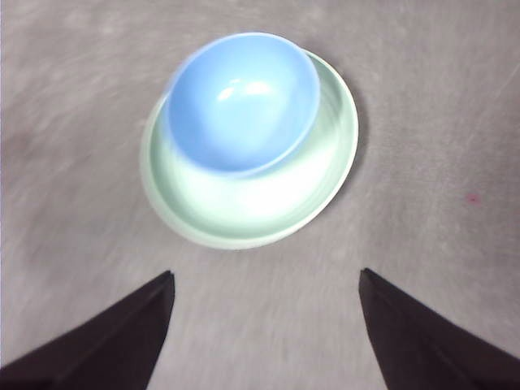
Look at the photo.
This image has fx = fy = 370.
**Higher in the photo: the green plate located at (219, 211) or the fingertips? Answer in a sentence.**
In the photo, the green plate located at (219, 211) appears higher than the fingertips.

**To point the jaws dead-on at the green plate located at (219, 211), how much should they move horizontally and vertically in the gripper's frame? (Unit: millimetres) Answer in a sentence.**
The alignment correction needed for the green plate located at (219, 211) in the gripper's frame is 44 mm to the left and 68 mm down.

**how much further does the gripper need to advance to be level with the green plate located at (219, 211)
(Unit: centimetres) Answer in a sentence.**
Measured along the approach axis, the fingertips are short of the green plate located at (219, 211) by 20.9 cm.

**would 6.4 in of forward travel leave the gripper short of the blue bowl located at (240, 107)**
Yes.

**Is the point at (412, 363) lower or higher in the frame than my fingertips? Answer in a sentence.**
The point at (412, 363) is lower in the frame.

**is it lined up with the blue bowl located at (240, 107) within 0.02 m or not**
No.

